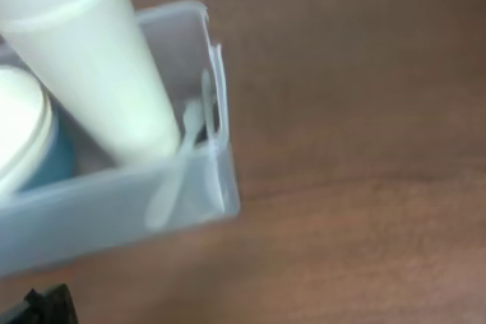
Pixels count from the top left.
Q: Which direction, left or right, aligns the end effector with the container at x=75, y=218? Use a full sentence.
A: To reach the container at x=75, y=218, the hand has to go left.
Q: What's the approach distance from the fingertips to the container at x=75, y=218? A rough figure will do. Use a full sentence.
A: For the fingertips to be even with the container at x=75, y=218, the arm must advance 17 cm.
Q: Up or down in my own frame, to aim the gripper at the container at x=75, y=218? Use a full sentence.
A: In the end effector's frame, pointing straight at the container at x=75, y=218 requires the gripper to move down.
